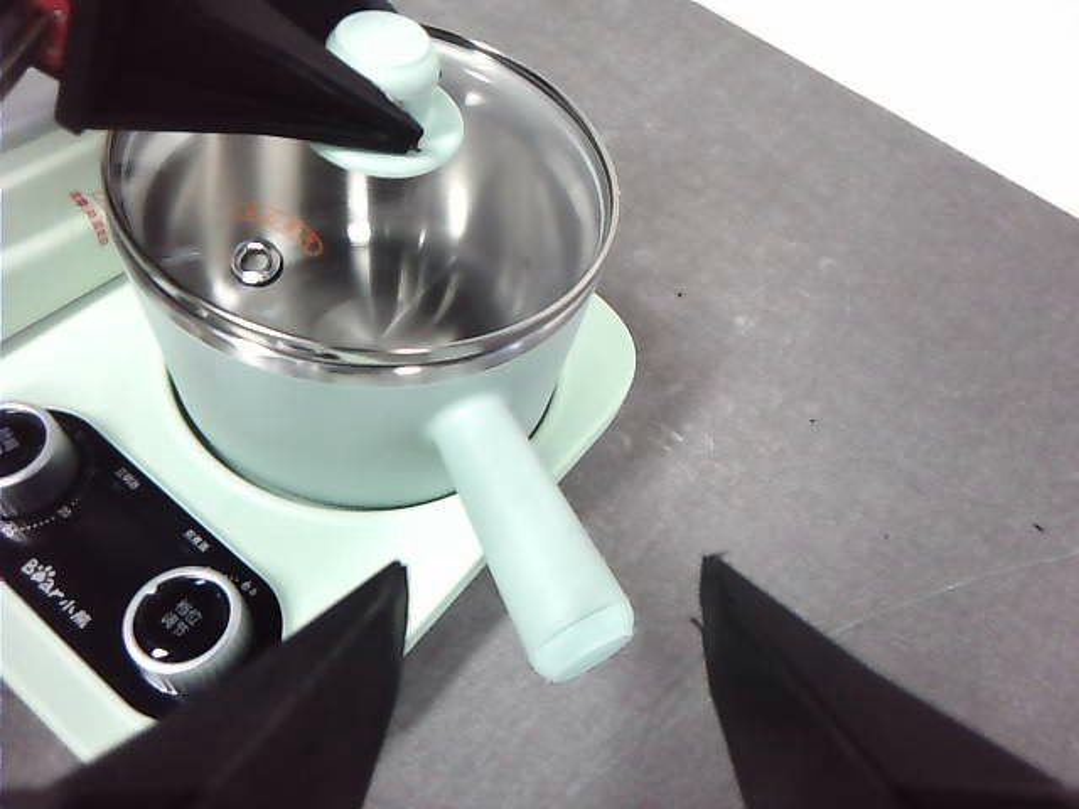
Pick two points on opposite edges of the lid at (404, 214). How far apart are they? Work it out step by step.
Real size ~ 14.8 cm
Edge pixels: (157, 296), (602, 149)
Size in pixels = sqrt((602 - 157)**2 + (296 - 149)**2) = 469 px
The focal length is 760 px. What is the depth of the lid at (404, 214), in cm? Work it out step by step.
Distance = focal length * real size / size in pixels = 760 * 14.8 / 469 = 24.0 cm
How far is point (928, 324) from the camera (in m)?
0.473
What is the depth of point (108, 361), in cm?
28.7
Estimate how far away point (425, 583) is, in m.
0.264
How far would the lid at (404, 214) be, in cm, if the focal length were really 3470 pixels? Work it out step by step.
Distance = focal length * real size / size in pixels = 3470 * 14.8 / 469 = 109.5 cm
